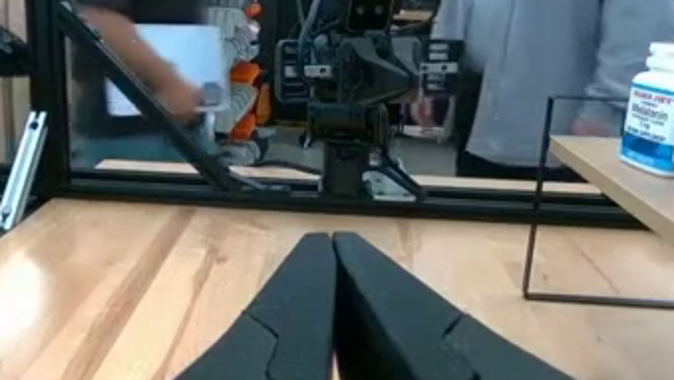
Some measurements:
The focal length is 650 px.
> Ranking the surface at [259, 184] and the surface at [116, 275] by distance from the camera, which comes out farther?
the surface at [259, 184]
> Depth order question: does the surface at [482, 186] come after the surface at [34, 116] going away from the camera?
yep
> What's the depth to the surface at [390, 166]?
81.8 centimeters
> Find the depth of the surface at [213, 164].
75.9 centimeters
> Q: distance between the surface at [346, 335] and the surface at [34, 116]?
73.7 centimeters
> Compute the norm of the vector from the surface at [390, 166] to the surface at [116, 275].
37.8 centimeters
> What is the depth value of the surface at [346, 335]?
8.9 centimeters
